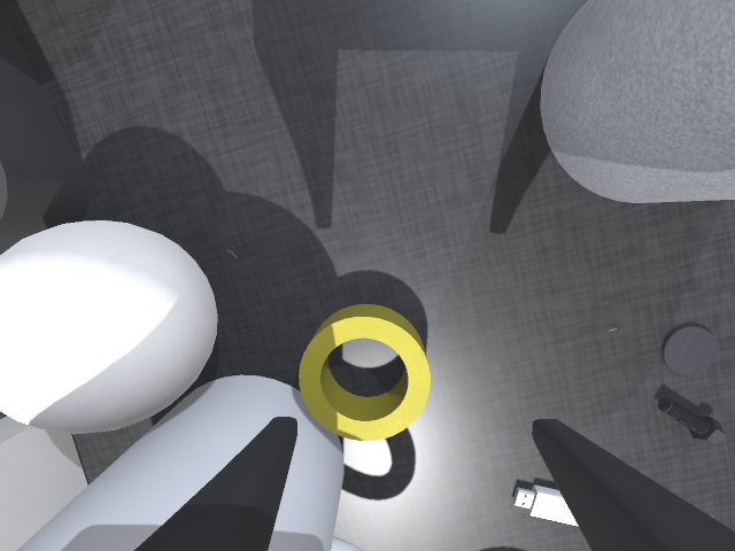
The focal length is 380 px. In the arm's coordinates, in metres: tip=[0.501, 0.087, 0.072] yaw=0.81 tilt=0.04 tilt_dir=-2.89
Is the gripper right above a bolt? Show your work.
Bolt: at (695, 423)
Where the gripper would land: (405, 359)
Offset right in the image ≈ 0.112 m
Offset up in the image ≈ -0.029 m
Image right, in the arm's axes = (cos(yaw), sin(yaw)) = (cos(0.81), sin(0.81)) = (0.689, 0.724)
Image up, in the arm's axes = (-sin(yaw), cos(yaw)) = (-0.724, 0.689)
Move = offset right * image right + offset up * image up = 0.112 * (0.689, 0.724) + (-0.029) * (-0.724, 0.689) = (0.098, 0.061) m
New position = tip + move = (0.501, 0.087) + (0.098, 0.061) = (0.599, 0.148) m
Length of the move = sqrt(0.098^2 + 0.061^2) = 0.115 m
Lined up (within 0.02 m)? 0.115 >= 0.02, so no
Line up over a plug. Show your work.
Plug: at (544, 504)
Where the gripper would land: (405, 359)
Offset right in the image ≈ 0.058 m
Offset up in the image ≈ -0.069 m
Image right, in the arm's axes = (cos(yaw), sin(yaw)) = (cos(0.81), sin(0.81)) = (0.689, 0.724)
Image up, in the arm's axes = (-sin(yaw), cos(yaw)) = (-0.724, 0.689)
Move = offset right * image right + offset up * image up = 0.058 * (0.689, 0.724) + (-0.069) * (-0.724, 0.689) = (0.090, -0.006) m
New position = tip + move = (0.501, 0.087) + (0.090, -0.006) = (0.591, 0.081) m
Length of the move = sqrt(0.090^2 + (-0.006)^2) = 0.090 m
Lined up before the move (within 0.02 m)? 0.090 >= 0.02, so no
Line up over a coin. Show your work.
Coin: at (689, 350)
Where the gripper would land: (405, 359)
Offset right in the image ≈ 0.110 m
Offset up in the image ≈ -0.003 m
Image right, in the arm's axes = (cos(yaw), sin(yaw)) = (cos(0.81), sin(0.81)) = (0.689, 0.724)
Image up, in the arm's axes = (-sin(yaw), cos(yaw)) = (-0.724, 0.689)
Move = offset right * image right + offset up * image up = 0.110 * (0.689, 0.724) + (-0.003) * (-0.724, 0.689) = (0.078, 0.078) m
New position = tip + move = (0.501, 0.087) + (0.078, 0.078) = (0.579, 0.165) m
Length of the move = sqrt(0.078^2 + 0.078^2) = 0.110 m
Lined up before the move (within 0.02 m)? 0.110 >= 0.02, so no
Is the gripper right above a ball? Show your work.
Ball: at (100, 326)
Where the gripper would land: (405, 359)
Offset right in the image ≈ -0.079 m
Offset up in the image ≈ 0.023 m
Image right, in the arm's axes = (cos(yaw), sin(yaw)) = (cos(0.81), sin(0.81)) = (0.689, 0.724)
Image up, in the arm's axes = (-sin(yaw), cos(yaw)) = (-0.724, 0.689)
Move = offset right * image right + offset up * image up = -0.079 * (0.689, 0.724) + 0.023 * (-0.724, 0.689) = (-0.071, -0.041) m
New position = tip + move = (0.501, 0.087) + (-0.071, -0.041) = (0.430, 0.046) m
Length of the move = sqrt((-0.071)^2 + (-0.041)^2) = 0.082 m
Lined up (within 0.02 m)? 0.082 >= 0.02, so no
